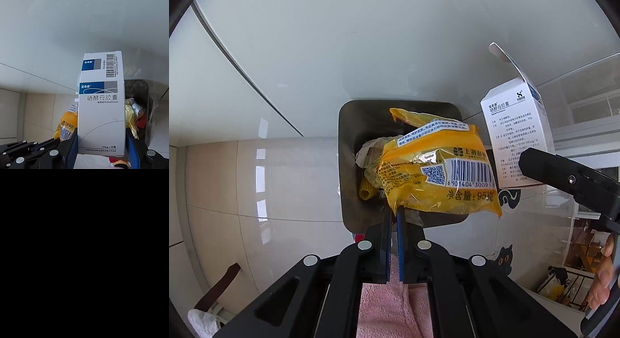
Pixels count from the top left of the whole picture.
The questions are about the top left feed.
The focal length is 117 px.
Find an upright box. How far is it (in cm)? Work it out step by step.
Position in the image: (101, 114)
Endpoints: (78, 103), (124, 103)
Span in pixels = 124 - 78 = 46 px
True span ~ 4.4 cm
Depth = focal length * true span / span in pixels = 117 * 4.4 / 46 = 11.2 cm
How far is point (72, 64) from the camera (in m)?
0.22
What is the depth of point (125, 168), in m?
0.51
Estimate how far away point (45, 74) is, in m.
0.30
